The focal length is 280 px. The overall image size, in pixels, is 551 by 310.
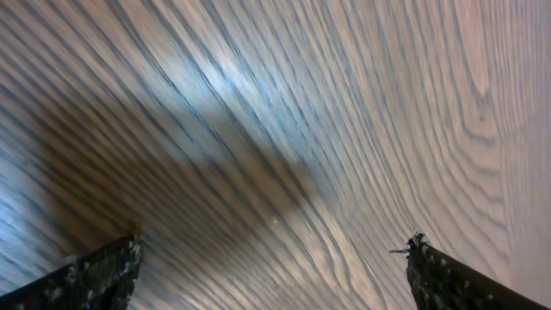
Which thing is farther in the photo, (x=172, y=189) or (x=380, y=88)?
(x=380, y=88)

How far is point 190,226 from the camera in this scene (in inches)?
4.11

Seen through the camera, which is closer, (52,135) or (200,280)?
(52,135)

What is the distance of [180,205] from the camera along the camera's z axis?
0.328 feet

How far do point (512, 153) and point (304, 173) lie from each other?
176 mm

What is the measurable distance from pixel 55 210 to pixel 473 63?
0.198 meters

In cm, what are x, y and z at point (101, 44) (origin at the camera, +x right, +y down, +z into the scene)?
(-4.9, -3.1, 7.7)

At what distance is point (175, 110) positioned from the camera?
9.0 centimetres

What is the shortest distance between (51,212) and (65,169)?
0.014 meters

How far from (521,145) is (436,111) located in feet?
0.355

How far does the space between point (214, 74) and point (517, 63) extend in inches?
7.36

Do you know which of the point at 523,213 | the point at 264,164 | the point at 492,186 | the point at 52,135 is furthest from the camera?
the point at 523,213

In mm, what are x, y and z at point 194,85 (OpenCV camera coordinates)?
(-27, -23, 91)

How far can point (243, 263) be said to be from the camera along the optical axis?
120mm

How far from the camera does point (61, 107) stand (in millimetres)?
77

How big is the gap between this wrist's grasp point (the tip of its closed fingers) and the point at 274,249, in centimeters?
3.2

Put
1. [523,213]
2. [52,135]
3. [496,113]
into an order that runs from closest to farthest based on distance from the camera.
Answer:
1. [52,135]
2. [496,113]
3. [523,213]

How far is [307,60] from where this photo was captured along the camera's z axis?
0.106m

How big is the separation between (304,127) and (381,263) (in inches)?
4.12

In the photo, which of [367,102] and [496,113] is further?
[496,113]

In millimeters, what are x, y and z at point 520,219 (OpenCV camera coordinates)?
(210, 55, 238)

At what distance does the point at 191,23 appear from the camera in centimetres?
8.6

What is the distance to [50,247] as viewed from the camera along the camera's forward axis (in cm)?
8.6

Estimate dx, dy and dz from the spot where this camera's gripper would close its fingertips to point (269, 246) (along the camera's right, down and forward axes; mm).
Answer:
(-2, 7, 29)

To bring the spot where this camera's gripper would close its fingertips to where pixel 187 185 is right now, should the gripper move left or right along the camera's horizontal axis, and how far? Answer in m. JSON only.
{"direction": "left", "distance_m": 0.031}

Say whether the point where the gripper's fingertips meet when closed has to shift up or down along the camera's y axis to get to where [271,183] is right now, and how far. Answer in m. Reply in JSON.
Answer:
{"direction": "up", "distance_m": 0.022}

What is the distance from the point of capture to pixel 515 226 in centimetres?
23.7
